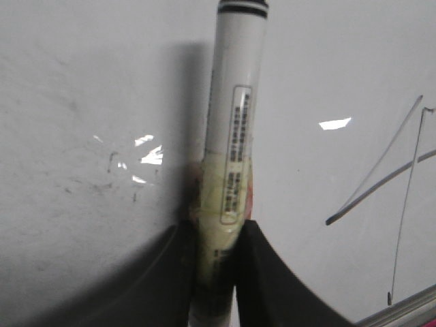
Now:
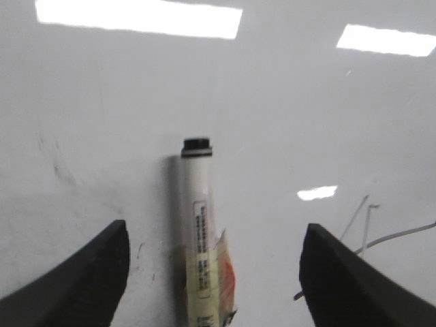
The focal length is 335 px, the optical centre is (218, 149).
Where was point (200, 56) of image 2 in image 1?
out of view
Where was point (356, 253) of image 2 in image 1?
[405, 168]
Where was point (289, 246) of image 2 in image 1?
[320, 159]
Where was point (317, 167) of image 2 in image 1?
[361, 53]
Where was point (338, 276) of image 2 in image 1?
on the gripper
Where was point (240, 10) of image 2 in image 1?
out of view
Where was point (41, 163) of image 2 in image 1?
out of view
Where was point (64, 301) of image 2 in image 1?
on the gripper
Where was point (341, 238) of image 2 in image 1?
[387, 150]
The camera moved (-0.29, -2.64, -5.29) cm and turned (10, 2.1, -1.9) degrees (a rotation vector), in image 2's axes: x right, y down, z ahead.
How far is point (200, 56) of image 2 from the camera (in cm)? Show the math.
In image 1: out of view, so can't triangulate
Depth ≈ 17.9 cm
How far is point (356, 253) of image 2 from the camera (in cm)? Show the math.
In image 1: (405, 168)
Lens distortion: small
Corrected for the turn = (405, 168) rotated by (-10, -2.1, 1.9) degrees = (392, 233)
Disparity in x = 392 - 356 = 36 px
Pixels from centre = 392 - 218 = 174 px
Depth = (focal length × move right - pixels from centre × move ahead) / disparity = (335 × (-0.29) - 174 × (-5.29)) / 36 = (-97.15 - (-920.46)) / 36 = 823.31 / 36 = 22.9 cm
